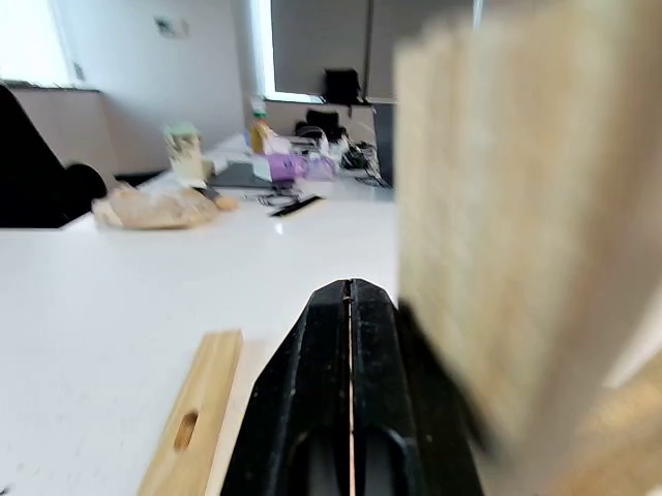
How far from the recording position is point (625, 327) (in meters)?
0.049

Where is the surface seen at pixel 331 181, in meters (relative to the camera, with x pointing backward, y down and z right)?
(-0.989, -0.275, -0.029)

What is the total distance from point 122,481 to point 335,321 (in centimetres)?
23.0

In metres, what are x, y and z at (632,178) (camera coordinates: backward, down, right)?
(-0.040, -0.011, 0.037)

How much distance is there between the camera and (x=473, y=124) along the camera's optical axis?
0.053 m

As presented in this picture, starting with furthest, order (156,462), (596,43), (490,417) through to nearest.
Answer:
(156,462), (490,417), (596,43)

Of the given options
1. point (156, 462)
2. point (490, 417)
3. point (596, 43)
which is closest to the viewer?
point (596, 43)

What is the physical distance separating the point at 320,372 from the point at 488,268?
3.7 cm

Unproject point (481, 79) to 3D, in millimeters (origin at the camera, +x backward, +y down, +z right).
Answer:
(-50, -30, 22)

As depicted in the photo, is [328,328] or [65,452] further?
[65,452]

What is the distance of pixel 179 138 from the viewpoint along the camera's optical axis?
29.76 inches

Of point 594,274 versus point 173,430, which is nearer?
point 594,274

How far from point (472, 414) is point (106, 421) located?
0.285 meters

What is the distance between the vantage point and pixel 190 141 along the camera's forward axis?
2.519ft

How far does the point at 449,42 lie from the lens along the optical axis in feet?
0.184

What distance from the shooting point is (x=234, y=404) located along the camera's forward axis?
25.5cm

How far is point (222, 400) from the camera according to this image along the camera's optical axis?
0.249 m

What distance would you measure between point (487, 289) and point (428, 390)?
2.1 cm

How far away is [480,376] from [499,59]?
0.177ft

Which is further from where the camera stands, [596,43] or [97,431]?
[97,431]

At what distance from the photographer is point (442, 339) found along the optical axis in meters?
0.066

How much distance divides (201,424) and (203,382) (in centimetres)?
3.7

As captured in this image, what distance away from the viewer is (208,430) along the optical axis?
0.225m
